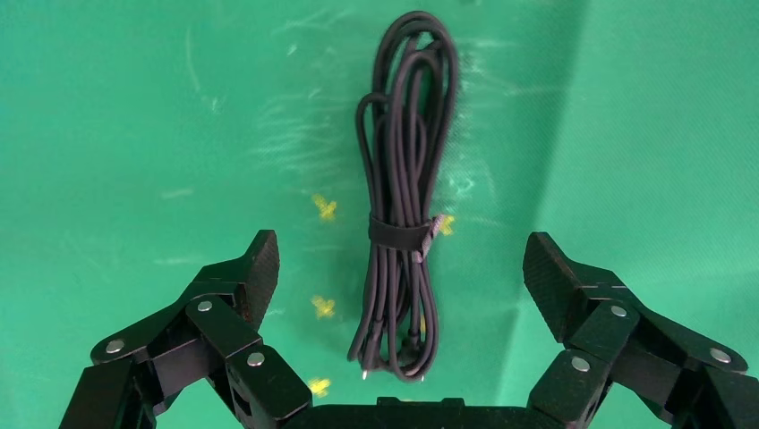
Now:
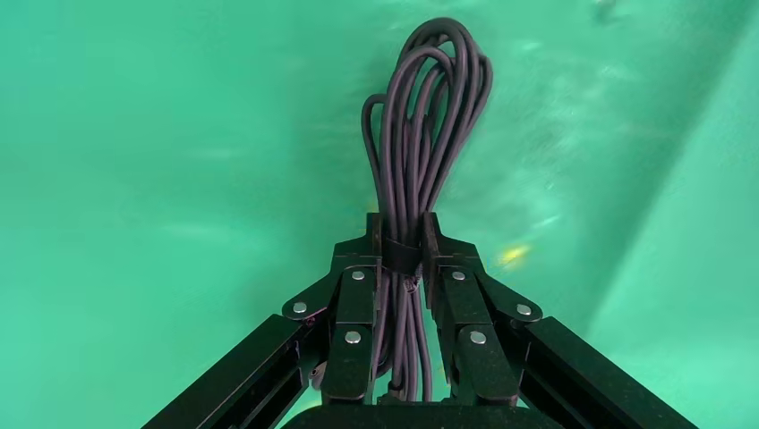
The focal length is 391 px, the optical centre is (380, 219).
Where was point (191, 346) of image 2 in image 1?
hidden
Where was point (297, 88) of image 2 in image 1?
[224, 126]
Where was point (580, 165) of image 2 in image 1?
[483, 134]
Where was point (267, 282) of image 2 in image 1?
hidden
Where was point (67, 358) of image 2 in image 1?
hidden
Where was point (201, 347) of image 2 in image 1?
hidden
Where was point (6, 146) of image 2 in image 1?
out of view
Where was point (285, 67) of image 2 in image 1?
[209, 110]
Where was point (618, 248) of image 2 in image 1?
[536, 198]
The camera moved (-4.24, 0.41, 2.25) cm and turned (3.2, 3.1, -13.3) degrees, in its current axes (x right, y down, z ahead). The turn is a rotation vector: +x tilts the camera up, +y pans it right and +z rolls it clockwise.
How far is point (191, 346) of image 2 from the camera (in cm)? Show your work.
Match in image 1: hidden, so can't triangulate
Depth ≈ 21.6 cm
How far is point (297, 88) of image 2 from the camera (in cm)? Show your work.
Match in image 1: (224, 126)
Lens distortion: small
Corrected for the turn = (224, 126) rotated by (-3.2, -3.1, 13.3) degrees = (225, 111)
Shift in x = 225 - 297 = -72 px
Pixels from centre = 225 - 380 = -155 px
Depth = (focal length · move right - pixels from centre · move ahead) / shift = (391 · (-4.24) - (-155) · 2.25) / (-72) = (-1657.84 - (-348.75)) / (-72) = -1309.09 / (-72) = 18.2 cm
